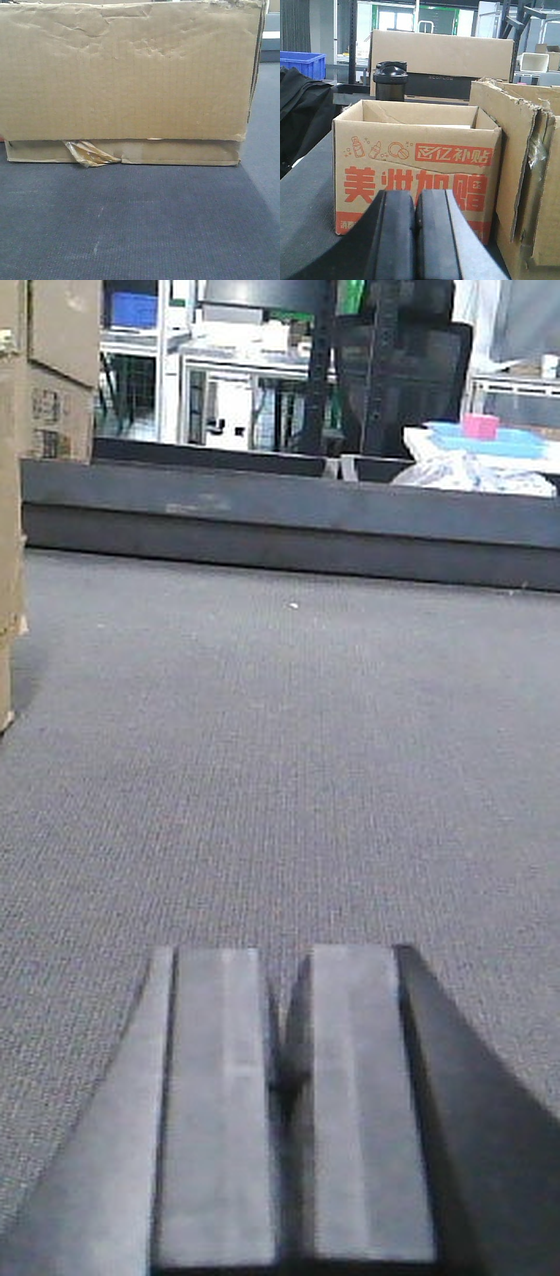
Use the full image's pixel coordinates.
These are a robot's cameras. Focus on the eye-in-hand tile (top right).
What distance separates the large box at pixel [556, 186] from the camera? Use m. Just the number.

0.274

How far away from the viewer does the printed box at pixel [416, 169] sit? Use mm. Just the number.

340

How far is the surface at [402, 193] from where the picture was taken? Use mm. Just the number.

96

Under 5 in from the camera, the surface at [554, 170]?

No

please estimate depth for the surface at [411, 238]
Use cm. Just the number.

7.8

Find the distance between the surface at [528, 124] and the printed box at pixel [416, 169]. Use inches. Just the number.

5.2

